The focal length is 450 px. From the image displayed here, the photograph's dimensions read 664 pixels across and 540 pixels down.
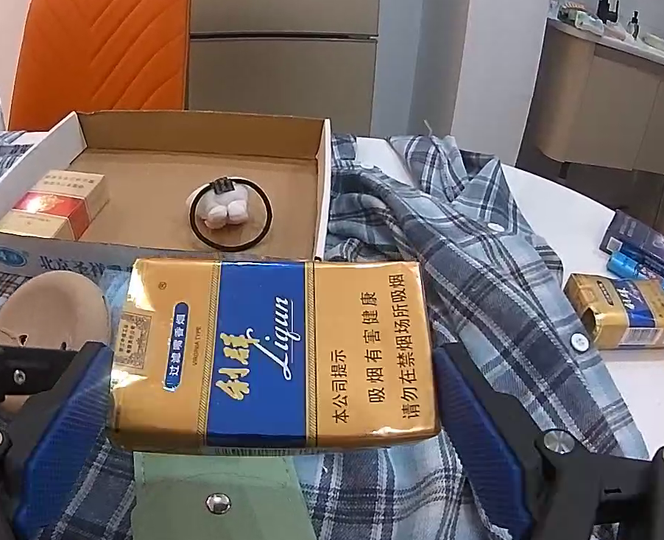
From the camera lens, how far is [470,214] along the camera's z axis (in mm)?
335

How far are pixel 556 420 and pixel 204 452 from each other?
16.3 cm

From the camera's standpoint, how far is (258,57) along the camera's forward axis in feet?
3.165

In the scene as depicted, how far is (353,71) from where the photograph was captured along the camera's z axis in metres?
1.003

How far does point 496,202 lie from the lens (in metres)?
0.342

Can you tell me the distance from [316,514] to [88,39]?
70.0 cm

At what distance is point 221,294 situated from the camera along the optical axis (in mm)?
121

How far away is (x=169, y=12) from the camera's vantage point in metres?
0.519

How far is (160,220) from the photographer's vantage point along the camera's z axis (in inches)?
12.18

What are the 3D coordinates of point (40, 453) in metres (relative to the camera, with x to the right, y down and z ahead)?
(-0.051, 0.035, 0.065)

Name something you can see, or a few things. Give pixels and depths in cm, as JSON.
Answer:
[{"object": "gold-blue soft cigarette pack", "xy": [273, 353], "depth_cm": 11.4}]

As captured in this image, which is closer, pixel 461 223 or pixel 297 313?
pixel 297 313

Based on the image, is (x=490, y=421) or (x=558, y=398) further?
(x=558, y=398)

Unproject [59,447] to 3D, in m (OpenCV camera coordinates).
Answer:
(-0.052, 0.037, 0.073)

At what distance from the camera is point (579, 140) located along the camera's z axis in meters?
1.214

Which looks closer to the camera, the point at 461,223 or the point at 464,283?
the point at 464,283

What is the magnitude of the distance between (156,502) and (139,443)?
0.078m

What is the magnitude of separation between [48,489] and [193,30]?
1064mm
